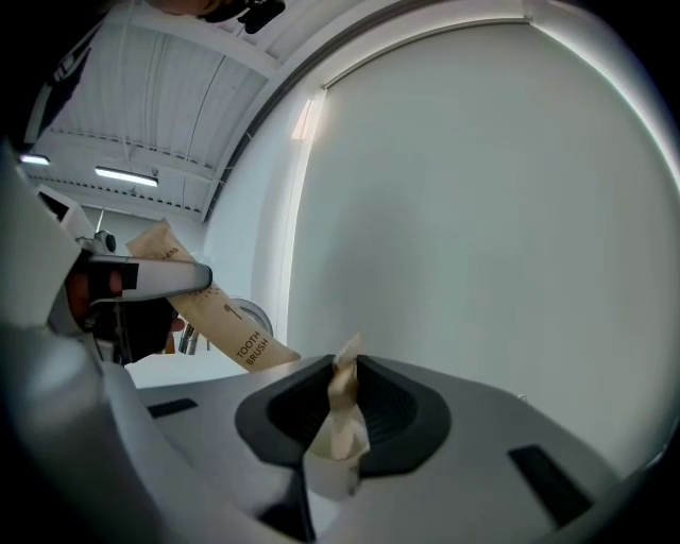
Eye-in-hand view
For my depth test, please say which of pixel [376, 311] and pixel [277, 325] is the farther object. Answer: pixel [277, 325]
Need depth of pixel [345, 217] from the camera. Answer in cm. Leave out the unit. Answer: 47.6
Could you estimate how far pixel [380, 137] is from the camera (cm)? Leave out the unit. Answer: 44.7
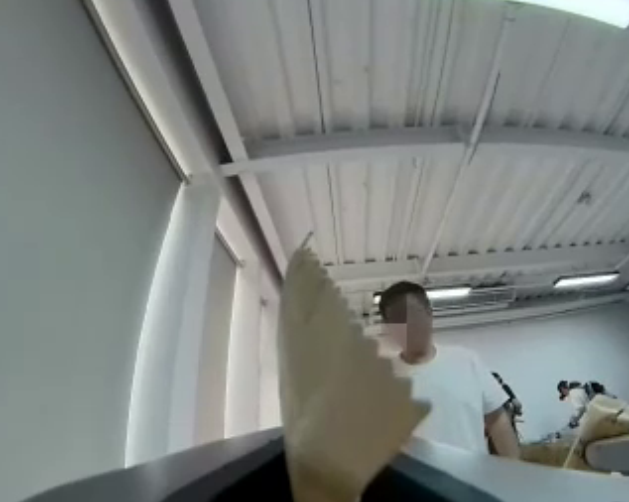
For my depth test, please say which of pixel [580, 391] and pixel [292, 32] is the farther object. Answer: pixel [580, 391]
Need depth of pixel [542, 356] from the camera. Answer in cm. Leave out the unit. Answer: 380.0
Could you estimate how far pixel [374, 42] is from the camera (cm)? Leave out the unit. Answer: 147.8
